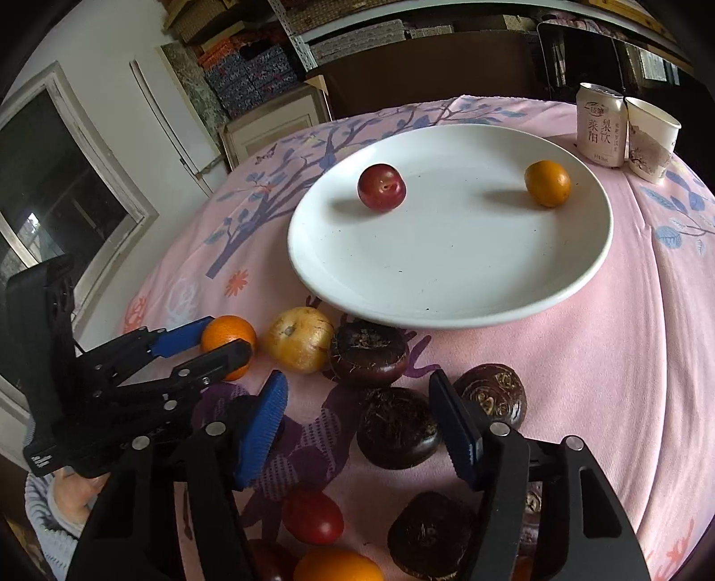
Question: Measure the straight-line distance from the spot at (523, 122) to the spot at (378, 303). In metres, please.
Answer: approx 0.354 m

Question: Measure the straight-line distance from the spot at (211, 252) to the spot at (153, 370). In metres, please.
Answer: approx 0.170 m

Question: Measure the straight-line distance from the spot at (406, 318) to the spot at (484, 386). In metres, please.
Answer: approx 0.047 m

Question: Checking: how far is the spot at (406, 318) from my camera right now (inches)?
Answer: It's about 4.9 in away.

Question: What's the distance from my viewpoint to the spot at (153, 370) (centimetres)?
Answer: Around 22.9 cm.

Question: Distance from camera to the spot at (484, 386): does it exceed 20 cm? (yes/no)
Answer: No

